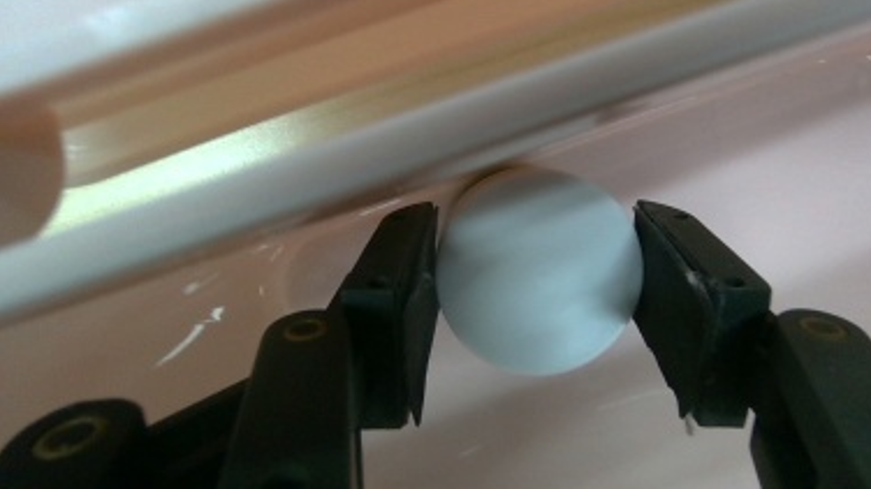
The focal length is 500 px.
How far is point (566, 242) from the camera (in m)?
0.091
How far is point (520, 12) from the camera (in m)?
0.144
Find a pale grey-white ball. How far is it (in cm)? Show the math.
Position in the image: (536, 272)
Edge pixels: (438, 271), (642, 271)
Apparent span = 642 - 438 = 204 px
Physical span ≈ 3.8 cm
Depth = focal length · physical span / apparent span = 500 · 3.8 / 204 = 9.3 cm
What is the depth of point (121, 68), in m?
0.142
